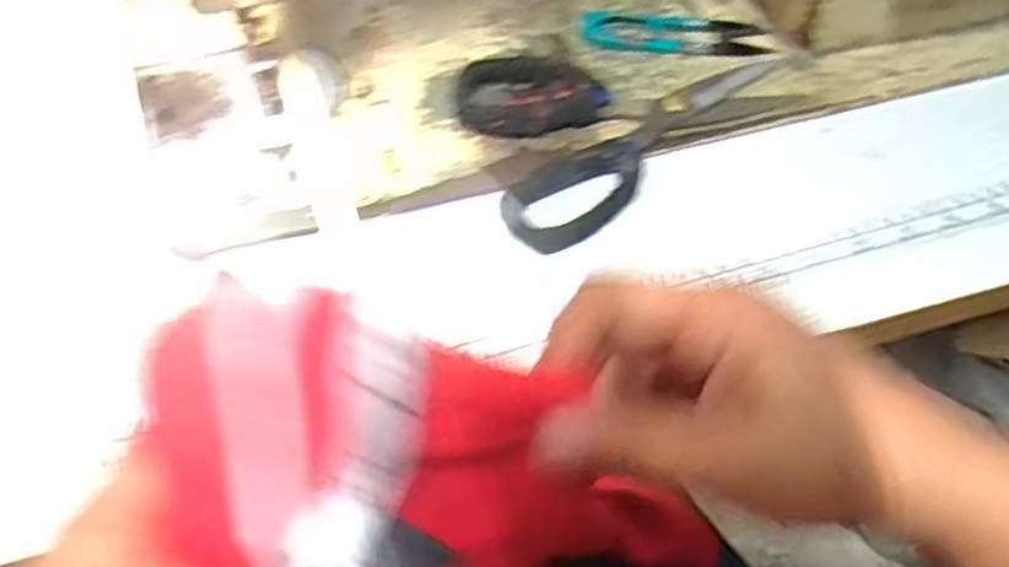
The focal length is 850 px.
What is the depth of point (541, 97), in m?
0.412
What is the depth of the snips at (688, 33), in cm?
45.6
